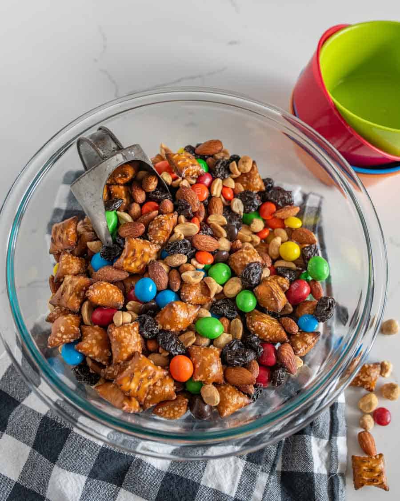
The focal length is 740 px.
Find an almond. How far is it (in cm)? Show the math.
Location: (238, 376)
Opposite edges: (224, 373), (254, 379)
Apparent span = √((254 - 224)² + (379 - 373)²) = 31 px
Real span ≈ 2.3 cm
Distance = focal length × real span / apparent span = 740 × 2.3 / 31 = 54.9 cm
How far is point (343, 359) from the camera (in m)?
0.55
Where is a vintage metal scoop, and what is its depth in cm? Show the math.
Location: (99, 170)
Opposite edges: (98, 237), (113, 134)
Apparent span = √((113 - 98)² + (237 - 134)²) = 104 px
Real span ≈ 7.7 cm
Distance = focal length × real span / apparent span = 740 × 7.7 / 104 = 54.8 cm
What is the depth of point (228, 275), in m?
0.57
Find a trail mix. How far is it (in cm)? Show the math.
Location: (189, 286)
Opposite edges: (62, 356), (301, 224)
Apparent span = √((301 - 62)² + (356 - 224)²) = 273 px
Real span ≈ 20.4 cm
Distance = focal length × real span / apparent span = 740 × 20.4 / 273 = 55.3 cm
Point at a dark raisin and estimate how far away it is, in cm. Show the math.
Location: (237, 354)
Opposite edges: (222, 351), (256, 355)
Apparent span = √((256 - 222)² + (355 - 351)²) = 34 px
Real span ≈ 2.5 cm
Distance = focal length × real span / apparent span = 740 × 2.5 / 34 = 54.4 cm
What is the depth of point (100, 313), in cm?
53.7
